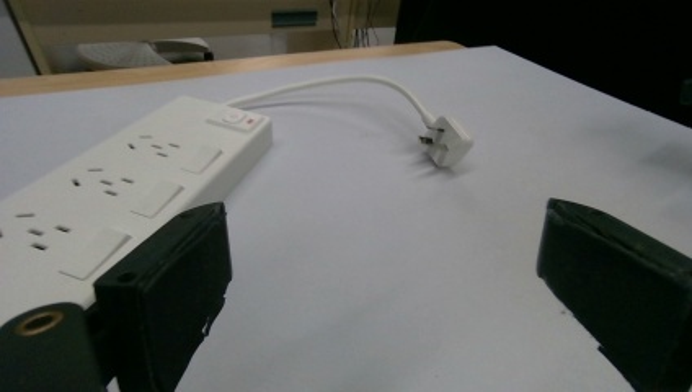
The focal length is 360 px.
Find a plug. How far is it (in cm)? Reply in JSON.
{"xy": [448, 142], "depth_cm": 29.7}
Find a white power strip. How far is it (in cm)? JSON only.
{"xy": [168, 167], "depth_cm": 22.7}
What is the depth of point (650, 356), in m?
0.07
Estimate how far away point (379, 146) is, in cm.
32.9
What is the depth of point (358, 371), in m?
0.17
